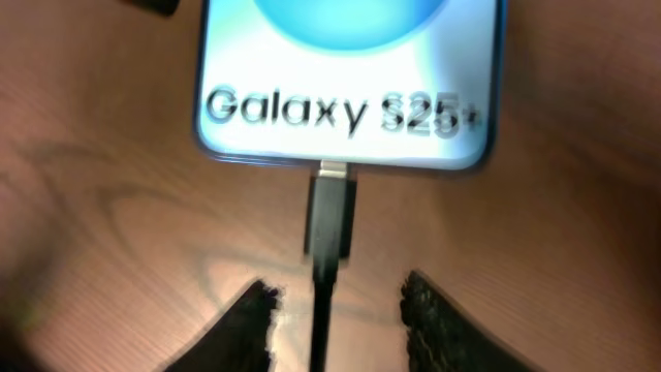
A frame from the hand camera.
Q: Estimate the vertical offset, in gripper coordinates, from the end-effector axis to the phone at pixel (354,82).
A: up by 6.0 centimeters
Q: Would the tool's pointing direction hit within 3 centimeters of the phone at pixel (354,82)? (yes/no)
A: no
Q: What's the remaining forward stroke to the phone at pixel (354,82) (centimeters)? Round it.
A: 1 centimeter
